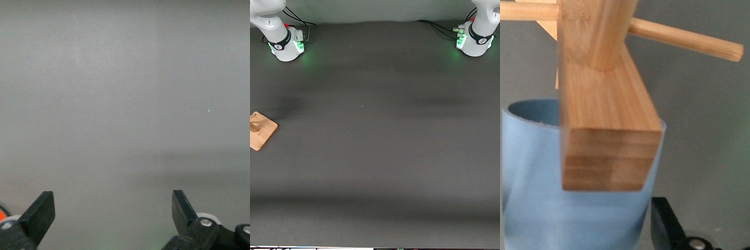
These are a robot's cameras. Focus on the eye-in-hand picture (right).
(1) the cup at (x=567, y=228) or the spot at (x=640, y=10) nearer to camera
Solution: The cup at (x=567, y=228)
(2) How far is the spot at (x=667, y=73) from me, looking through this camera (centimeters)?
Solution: 47.7 centimeters
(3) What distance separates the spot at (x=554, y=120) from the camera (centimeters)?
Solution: 18.9 centimeters
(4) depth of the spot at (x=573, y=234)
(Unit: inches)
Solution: 4.9 inches
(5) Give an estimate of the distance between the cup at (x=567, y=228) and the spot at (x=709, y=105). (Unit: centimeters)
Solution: 44.5 centimeters
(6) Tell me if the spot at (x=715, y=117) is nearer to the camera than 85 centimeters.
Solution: Yes
